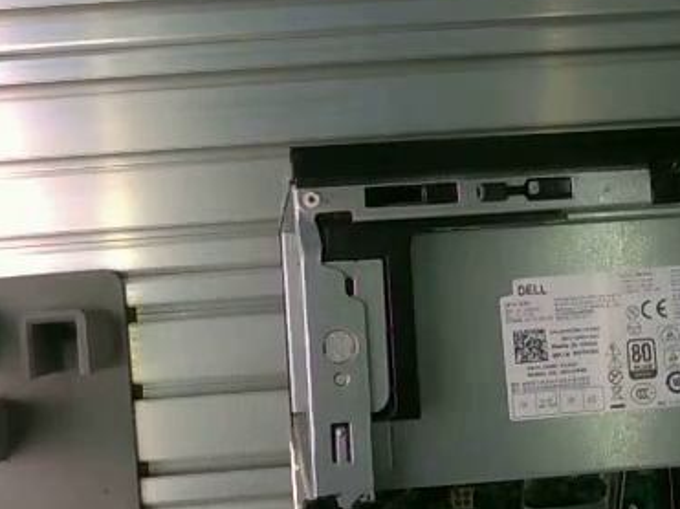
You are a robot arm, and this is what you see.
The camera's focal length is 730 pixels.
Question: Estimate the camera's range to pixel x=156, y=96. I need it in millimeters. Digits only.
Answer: 371

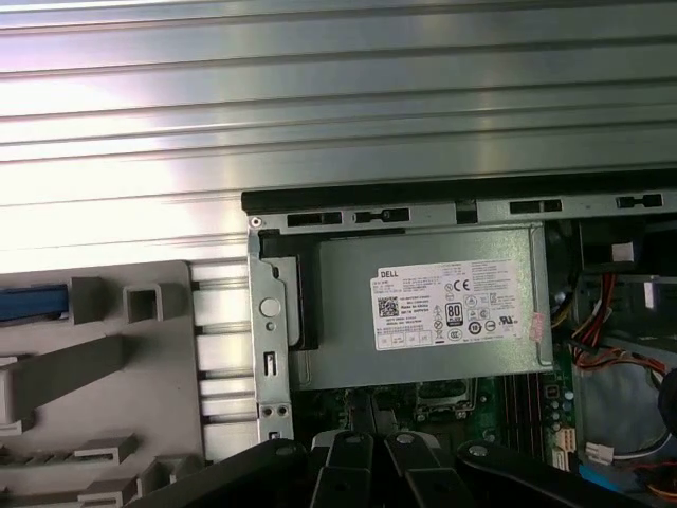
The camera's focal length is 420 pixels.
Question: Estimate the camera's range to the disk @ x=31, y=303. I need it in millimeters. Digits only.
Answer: 287

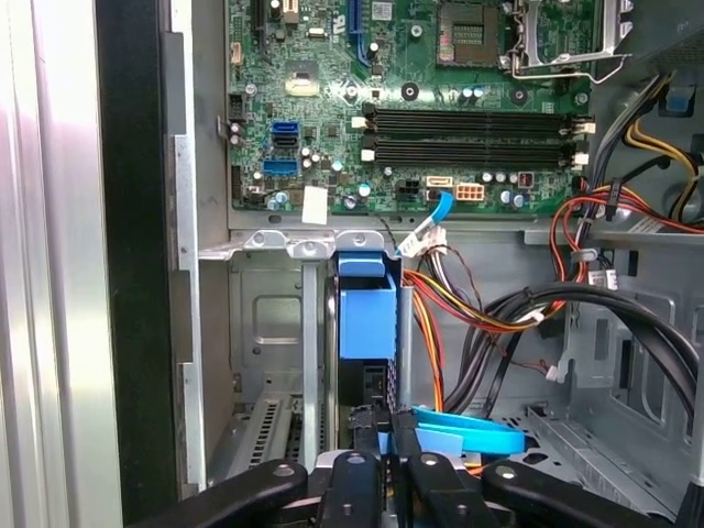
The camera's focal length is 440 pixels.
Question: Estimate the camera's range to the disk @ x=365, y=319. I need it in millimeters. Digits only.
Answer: 167

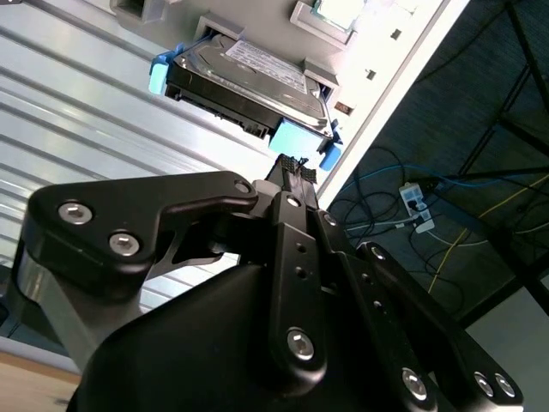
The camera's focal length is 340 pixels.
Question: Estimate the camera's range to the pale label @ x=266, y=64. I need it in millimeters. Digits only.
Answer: 251

